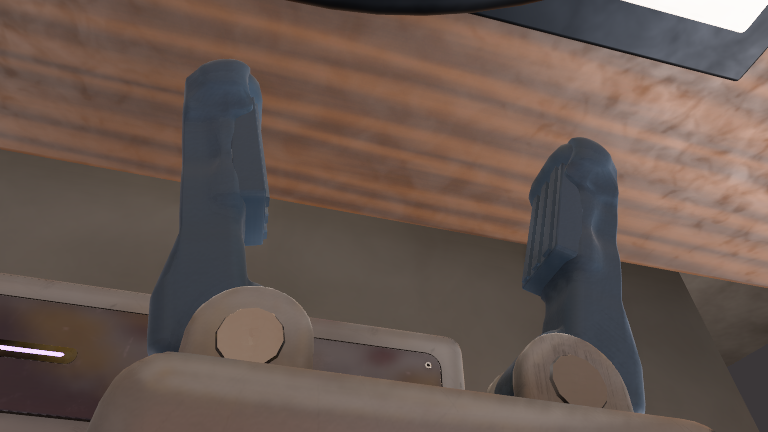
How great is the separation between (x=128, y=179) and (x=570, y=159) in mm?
1713

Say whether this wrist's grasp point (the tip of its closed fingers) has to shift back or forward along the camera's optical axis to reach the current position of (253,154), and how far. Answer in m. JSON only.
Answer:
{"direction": "back", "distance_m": 0.030}

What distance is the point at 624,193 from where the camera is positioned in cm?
60.6

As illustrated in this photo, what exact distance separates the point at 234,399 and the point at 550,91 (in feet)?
1.701

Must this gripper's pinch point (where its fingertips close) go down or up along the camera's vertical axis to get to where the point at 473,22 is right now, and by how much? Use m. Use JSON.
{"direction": "up", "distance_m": 0.165}

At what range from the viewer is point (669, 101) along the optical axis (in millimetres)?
506

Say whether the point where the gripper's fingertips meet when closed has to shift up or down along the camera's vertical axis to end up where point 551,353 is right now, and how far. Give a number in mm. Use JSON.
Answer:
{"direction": "down", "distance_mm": 43}

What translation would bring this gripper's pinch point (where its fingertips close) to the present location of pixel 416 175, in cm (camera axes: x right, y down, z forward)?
(3.5, -3.0, 47.2)

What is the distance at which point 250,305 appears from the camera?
6.8 cm

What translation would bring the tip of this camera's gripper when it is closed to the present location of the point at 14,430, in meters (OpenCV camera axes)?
(-0.159, 0.110, 0.072)

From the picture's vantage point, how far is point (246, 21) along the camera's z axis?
0.455 m

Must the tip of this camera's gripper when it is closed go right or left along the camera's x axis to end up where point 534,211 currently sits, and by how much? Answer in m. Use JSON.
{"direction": "right", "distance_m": 0.032}

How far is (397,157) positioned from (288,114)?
0.457 ft

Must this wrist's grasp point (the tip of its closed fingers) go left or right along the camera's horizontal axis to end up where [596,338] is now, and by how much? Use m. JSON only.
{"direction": "right", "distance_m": 0.031}

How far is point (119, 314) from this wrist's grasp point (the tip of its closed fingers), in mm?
192

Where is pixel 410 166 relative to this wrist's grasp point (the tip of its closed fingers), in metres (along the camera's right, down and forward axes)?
(0.027, -0.041, 0.462)

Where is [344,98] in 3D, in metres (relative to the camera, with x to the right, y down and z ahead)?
(-0.044, -0.130, 0.514)

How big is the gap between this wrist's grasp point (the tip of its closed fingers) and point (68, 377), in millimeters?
196

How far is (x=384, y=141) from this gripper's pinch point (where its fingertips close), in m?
0.440

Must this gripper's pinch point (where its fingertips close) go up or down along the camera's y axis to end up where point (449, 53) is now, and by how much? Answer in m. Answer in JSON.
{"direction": "up", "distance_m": 0.144}
